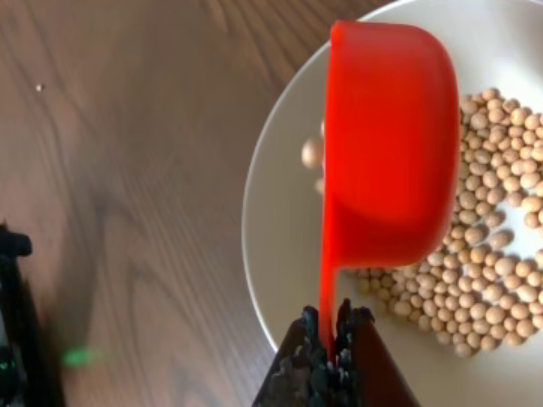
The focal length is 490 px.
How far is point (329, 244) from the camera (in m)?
0.094
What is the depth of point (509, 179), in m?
0.217
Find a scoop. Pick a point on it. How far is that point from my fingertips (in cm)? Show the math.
Where the fingertips would meet: at (317, 359), depth ≈ 9.5 cm
Scoop: at (390, 90), depth ≈ 9.5 cm
Forward = object depth - fingertip depth = 9.5 - 9.5 = 0.0 cm
Right of the fingertips ≈ 1.4 cm
Down from the fingertips ≈ -5.2 cm
Straight-line distance = √(forward² + right² + down²) = √(0.0² + 1.4² + (-5.2)²) = 5.4 cm
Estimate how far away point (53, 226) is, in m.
0.540
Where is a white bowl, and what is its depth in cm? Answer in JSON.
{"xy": [507, 398], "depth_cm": 17.9}
